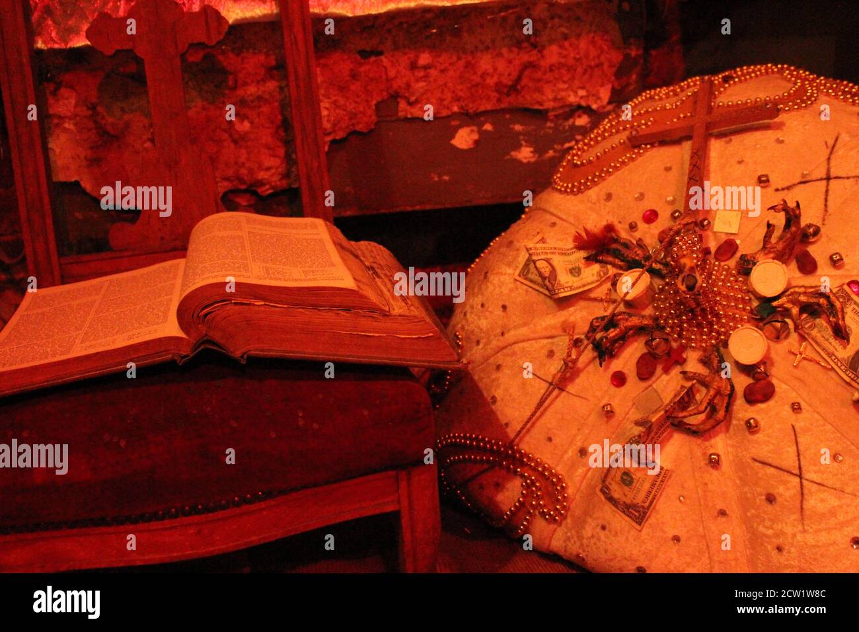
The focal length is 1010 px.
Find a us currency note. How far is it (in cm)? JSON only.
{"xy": [639, 479], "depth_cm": 105.9}
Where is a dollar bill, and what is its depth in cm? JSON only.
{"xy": [560, 270], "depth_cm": 117.9}
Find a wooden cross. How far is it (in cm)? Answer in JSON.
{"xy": [702, 131], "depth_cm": 117.8}
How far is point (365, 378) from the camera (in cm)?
96.3
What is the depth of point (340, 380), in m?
0.958
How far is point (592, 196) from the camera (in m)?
1.238
